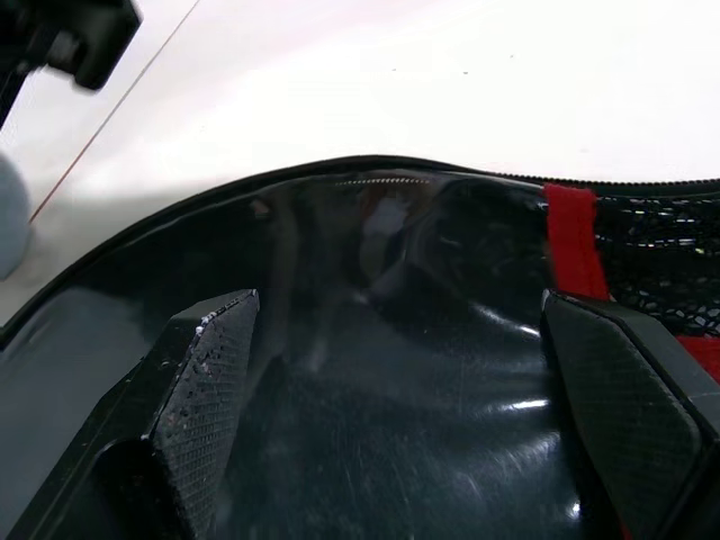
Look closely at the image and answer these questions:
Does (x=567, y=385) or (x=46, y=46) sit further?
(x=46, y=46)

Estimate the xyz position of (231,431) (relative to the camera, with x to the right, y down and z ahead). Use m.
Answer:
(-0.025, 0.030, 0.084)

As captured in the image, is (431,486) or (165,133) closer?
(431,486)

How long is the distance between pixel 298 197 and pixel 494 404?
84mm

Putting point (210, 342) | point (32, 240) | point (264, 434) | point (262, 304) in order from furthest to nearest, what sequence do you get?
point (32, 240) → point (262, 304) → point (264, 434) → point (210, 342)

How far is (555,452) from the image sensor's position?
8.7 cm

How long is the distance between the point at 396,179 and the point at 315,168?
28 mm

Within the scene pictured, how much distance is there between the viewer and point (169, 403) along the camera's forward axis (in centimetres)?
6.1

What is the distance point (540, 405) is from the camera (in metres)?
0.093

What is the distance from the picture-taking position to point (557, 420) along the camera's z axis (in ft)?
0.297

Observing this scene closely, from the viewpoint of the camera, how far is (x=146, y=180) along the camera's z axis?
0.188 m

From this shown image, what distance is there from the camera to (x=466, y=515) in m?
0.083

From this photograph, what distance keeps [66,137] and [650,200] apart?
0.251 metres

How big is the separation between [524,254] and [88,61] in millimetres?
129

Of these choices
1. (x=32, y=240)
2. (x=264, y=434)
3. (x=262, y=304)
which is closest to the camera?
(x=264, y=434)

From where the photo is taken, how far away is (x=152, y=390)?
63 millimetres

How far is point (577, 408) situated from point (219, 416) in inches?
2.65

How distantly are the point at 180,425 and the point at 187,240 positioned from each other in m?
0.091

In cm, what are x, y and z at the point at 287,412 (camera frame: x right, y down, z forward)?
(-1.7, 3.2, 10.1)

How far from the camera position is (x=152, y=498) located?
6.1 centimetres

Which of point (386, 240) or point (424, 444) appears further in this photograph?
point (386, 240)

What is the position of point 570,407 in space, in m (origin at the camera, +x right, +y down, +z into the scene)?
(0.044, 0.028, 0.092)

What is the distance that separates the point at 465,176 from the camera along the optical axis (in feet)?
0.402
